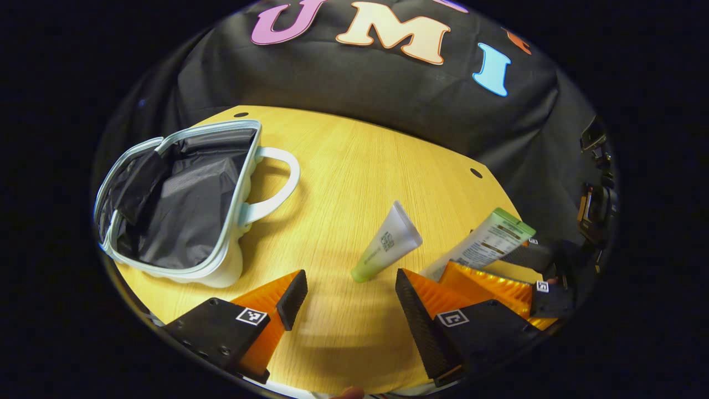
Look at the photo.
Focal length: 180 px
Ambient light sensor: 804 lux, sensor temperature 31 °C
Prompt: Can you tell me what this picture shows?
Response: A fisheye view shows an orange and black gripper over a wooden table with an open pale blue case and two squeeze tubes, in front of a dark cloth with colourful letters.

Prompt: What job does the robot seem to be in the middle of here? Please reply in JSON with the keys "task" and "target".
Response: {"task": "picking up tubes, perhaps to pack them into the open case", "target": "squeeze tube"}

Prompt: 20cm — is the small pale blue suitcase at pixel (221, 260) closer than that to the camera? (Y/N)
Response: Y.

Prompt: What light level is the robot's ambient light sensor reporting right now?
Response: The ambient light sensor is reporting 804 lux.

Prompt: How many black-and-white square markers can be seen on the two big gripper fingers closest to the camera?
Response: Two markers

